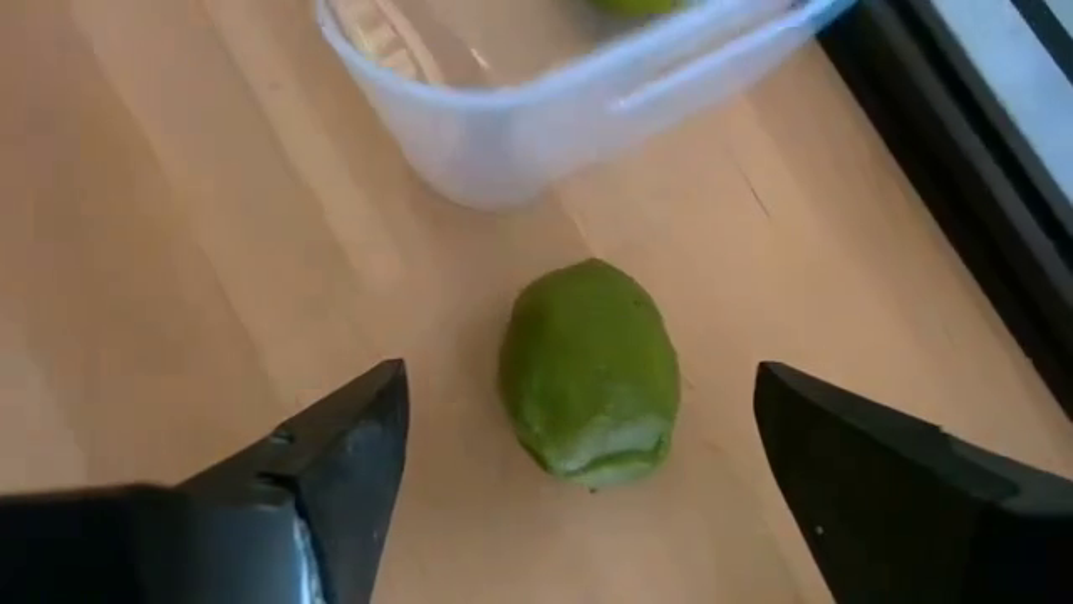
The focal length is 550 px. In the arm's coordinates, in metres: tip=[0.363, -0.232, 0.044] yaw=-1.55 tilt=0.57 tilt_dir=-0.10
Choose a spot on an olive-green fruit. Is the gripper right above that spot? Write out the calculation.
Olive-green fruit: at (590, 368)
Where the gripper would land: (582, 397)
Gap right in the picture ≈ 0.002 m
Gap up in the picture ≈ 0.006 m
Picture right, in the arm's axes = (cos(yaw), sin(yaw)) = (cos(-1.55), sin(-1.55)) = (0.021, -1.000)
Picture up, in the arm's axes = (-sin(yaw), cos(yaw)) = (1.000, 0.021)
Move = gap right · picture right + gap up · picture up = 0.002 · (0.021, -1.000) + 0.006 · (1.000, 0.021) = (0.006, -0.002) m
New position = tip + move = (0.363, -0.232) + (0.006, -0.002) = (0.369, -0.234) m
Length of the move = √(0.006² + (-0.002)²) = 0.006 m
Lined up (within 0.02 m)? 0.006 < 0.02, so yes
